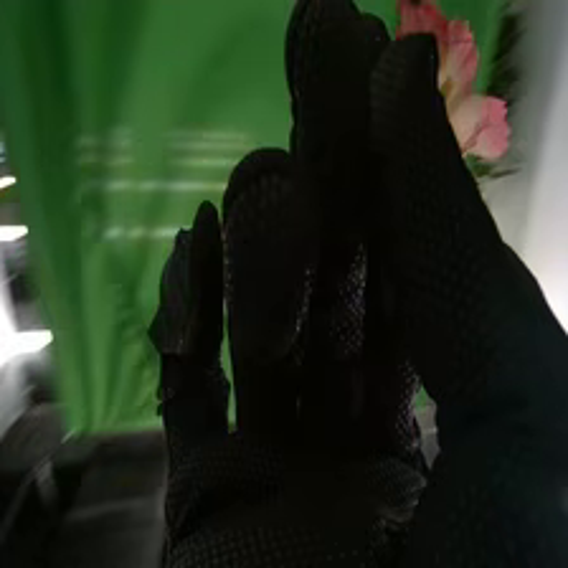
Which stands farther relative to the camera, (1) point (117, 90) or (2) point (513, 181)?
(2) point (513, 181)

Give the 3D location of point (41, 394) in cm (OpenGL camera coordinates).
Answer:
(-267.0, -69.0, -309.5)

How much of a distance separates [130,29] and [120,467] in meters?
2.282

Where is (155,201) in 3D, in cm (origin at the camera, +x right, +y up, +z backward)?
(-52.1, 18.0, -113.7)

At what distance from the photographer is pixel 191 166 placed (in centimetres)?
114.9

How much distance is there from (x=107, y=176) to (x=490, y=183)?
2.634 meters

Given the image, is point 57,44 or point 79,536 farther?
point 79,536

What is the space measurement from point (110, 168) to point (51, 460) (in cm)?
237.1

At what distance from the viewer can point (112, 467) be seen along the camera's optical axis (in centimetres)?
252.4

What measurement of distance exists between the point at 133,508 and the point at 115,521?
0.131 m

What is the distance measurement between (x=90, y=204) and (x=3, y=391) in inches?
109.13

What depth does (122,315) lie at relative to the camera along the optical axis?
118.7 cm

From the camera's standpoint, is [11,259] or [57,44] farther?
[11,259]

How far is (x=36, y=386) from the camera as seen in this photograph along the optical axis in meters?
3.067

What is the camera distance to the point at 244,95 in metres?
1.145

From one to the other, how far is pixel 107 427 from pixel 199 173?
0.783 meters

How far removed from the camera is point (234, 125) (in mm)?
1161

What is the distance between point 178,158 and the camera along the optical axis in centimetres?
113.1

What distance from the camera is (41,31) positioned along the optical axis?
3.057 ft

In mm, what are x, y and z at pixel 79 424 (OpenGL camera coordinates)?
(-916, -356, -1256)

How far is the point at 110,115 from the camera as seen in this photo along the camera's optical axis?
1.033 meters
